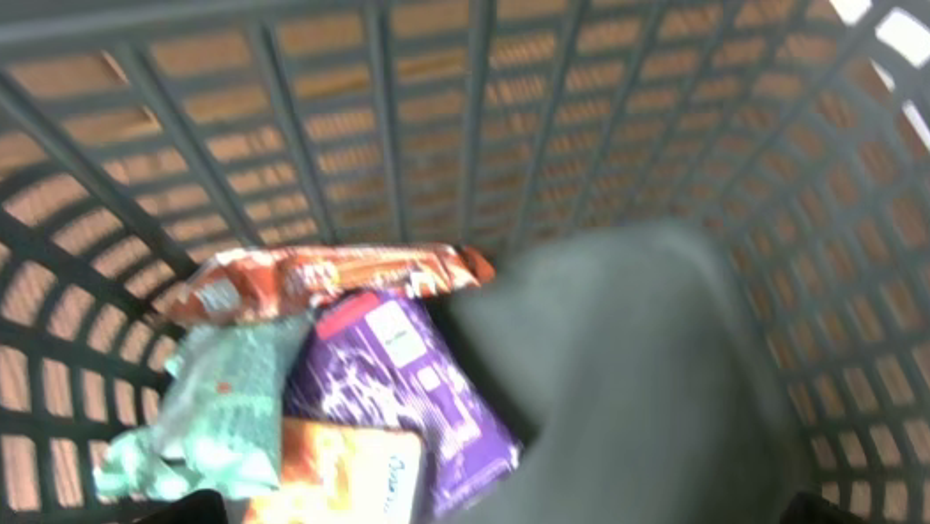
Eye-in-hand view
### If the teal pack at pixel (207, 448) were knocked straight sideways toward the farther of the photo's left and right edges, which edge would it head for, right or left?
Right

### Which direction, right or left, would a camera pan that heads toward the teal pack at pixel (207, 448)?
Left

